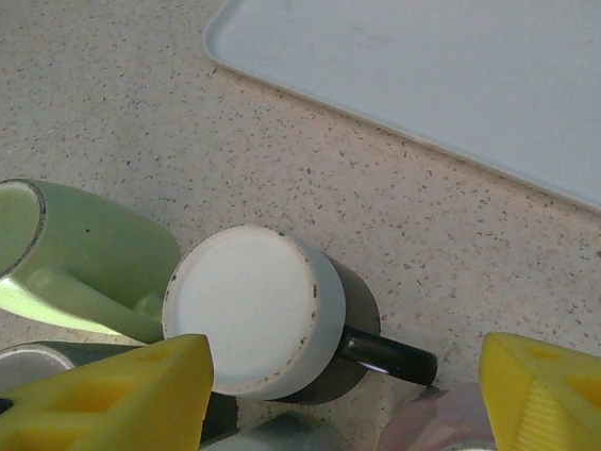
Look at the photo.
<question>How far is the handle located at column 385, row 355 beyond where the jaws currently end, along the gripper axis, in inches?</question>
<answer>2.7 inches from the fingertips.</answer>
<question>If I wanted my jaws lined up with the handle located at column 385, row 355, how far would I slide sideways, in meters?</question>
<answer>0.019 meters to the right, roughly.</answer>
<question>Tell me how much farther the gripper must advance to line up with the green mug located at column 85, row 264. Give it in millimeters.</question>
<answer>Approx. 108 millimeters.</answer>
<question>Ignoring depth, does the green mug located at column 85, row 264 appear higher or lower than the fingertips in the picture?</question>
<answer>The green mug located at column 85, row 264 is higher in the picture.</answer>
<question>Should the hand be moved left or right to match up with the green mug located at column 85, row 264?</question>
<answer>For the green mug located at column 85, row 264, it's left.</answer>
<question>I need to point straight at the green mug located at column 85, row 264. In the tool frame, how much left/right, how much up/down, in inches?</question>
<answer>The gripper should go 5.2 inches to the left and 2.0 inches down.</answer>
